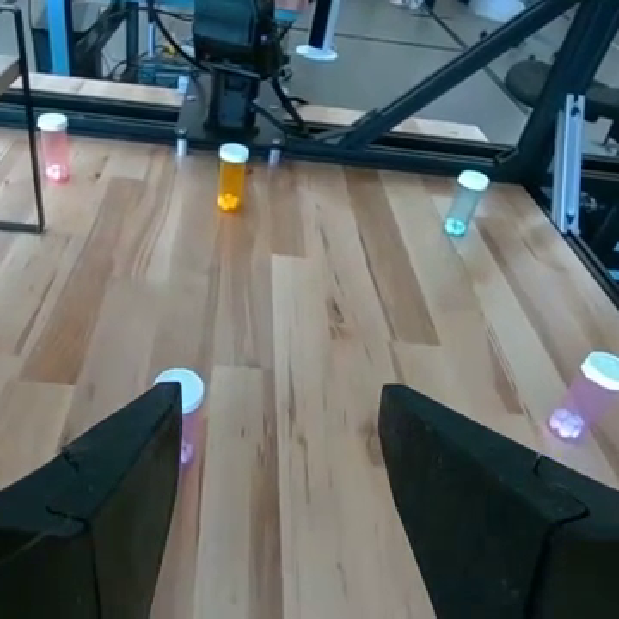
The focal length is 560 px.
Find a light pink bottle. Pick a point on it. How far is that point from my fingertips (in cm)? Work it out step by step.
Where the fingertips would meet: pixel (292, 411), depth ≈ 11.0 cm
Light pink bottle: pixel (606, 377), depth ≈ 33.8 cm
Ahead = object depth − fingertip depth = 33.8 − 11.0 = 22.8 cm
Right of the fingertips ≈ 21.4 cm
Down from the fingertips ≈ 2.0 cm
Straight-line distance = √(ahead² + right² + down²) = √(22.8² + 21.4² + 2.0²) = 31.3 cm
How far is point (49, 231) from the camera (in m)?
0.496
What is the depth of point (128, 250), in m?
0.487
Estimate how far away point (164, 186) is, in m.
0.577
